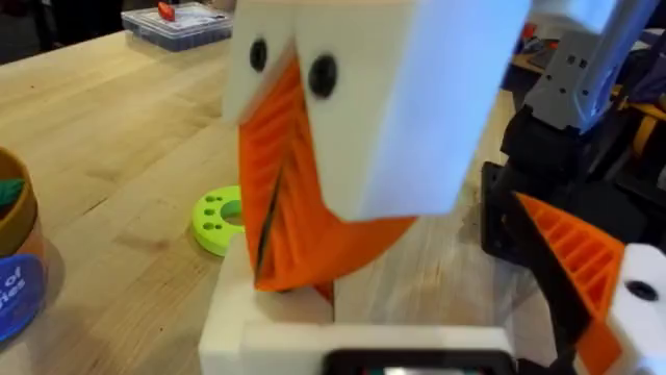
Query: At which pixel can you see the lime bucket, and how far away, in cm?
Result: Not in view
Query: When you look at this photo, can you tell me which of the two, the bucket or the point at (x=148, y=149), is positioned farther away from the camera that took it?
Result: point at (x=148, y=149)
